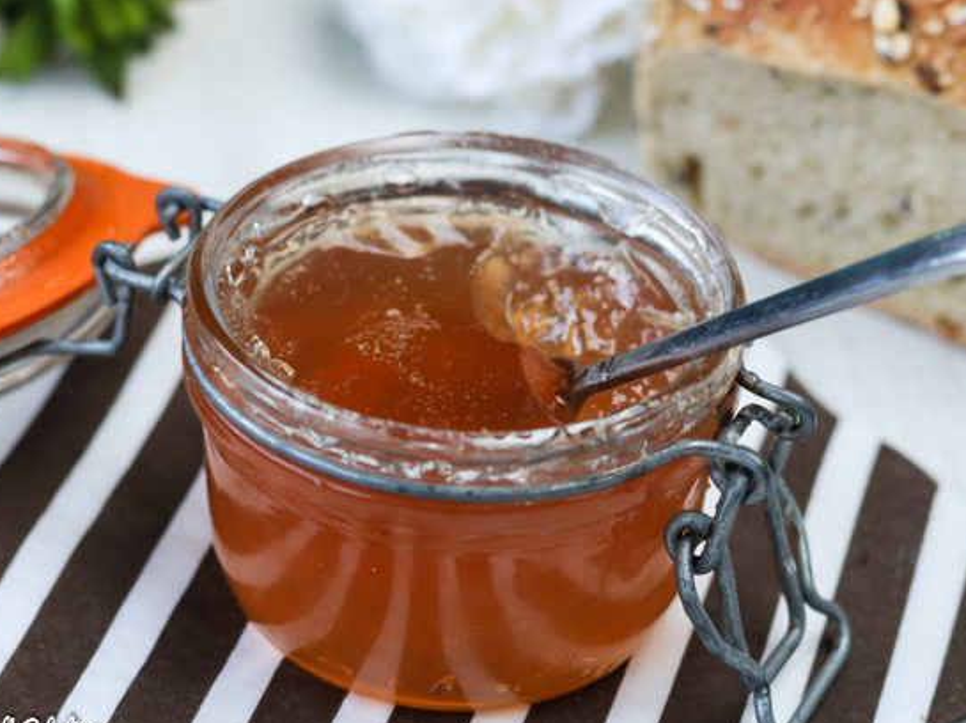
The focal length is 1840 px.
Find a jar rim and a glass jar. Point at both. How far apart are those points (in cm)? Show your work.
Jar rim: pixel (429, 440), depth ≈ 29.3 cm
Glass jar: pixel (449, 502), depth ≈ 29.7 cm
Gap across the image ≈ 1.1 cm
Depth gap = 29.7 - 29.3 = 0.4 cm
Total distance = √(gap across the image² + depth gap²) = √(1.1² + 0.4²) = 1.2 cm
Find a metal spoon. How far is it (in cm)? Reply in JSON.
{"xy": [812, 298], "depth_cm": 28.7}
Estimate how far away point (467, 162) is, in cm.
36.7
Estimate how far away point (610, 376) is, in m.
0.317
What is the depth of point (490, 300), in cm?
34.3
